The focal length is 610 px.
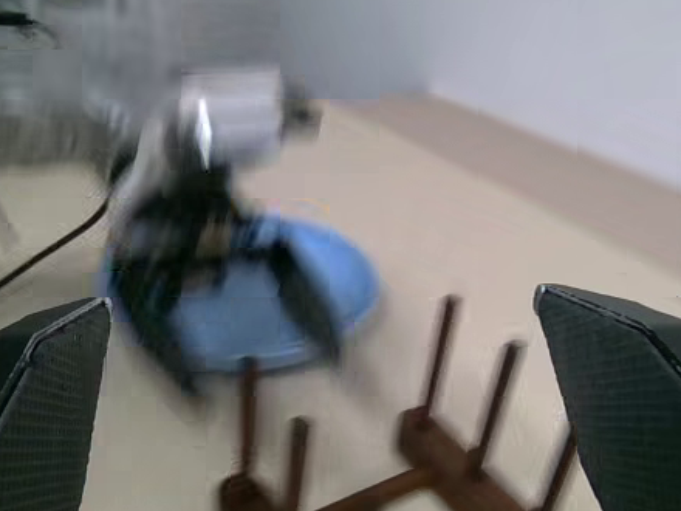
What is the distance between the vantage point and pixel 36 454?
0.068 meters

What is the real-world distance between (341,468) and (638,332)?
0.786ft

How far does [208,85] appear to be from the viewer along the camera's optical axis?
0.258 meters

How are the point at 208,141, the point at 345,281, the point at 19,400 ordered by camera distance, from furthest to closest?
the point at 345,281
the point at 208,141
the point at 19,400

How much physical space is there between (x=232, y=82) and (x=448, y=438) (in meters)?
0.202

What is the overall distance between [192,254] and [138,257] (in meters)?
0.025

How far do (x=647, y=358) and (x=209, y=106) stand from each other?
209mm

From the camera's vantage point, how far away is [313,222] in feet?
1.786

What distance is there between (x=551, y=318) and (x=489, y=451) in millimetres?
212

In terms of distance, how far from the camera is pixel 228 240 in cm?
29.2

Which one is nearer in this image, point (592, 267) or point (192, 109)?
point (192, 109)

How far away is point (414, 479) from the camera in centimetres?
29.8

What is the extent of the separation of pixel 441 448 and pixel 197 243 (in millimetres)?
157

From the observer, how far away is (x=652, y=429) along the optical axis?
0.255 ft

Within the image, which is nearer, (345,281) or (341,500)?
(341,500)

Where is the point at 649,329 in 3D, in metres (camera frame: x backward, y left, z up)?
(-0.080, -0.038, -0.009)

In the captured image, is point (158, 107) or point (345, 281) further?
point (345, 281)

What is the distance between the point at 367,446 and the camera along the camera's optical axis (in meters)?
0.313

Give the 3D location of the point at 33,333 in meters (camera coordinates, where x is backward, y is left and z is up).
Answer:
(-0.074, 0.039, -0.010)

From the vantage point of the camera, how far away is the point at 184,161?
261 millimetres

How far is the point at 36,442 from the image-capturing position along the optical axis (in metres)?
0.068

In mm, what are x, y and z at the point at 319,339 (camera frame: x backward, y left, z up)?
(-312, 11, -43)

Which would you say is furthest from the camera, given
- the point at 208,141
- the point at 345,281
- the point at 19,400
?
the point at 345,281
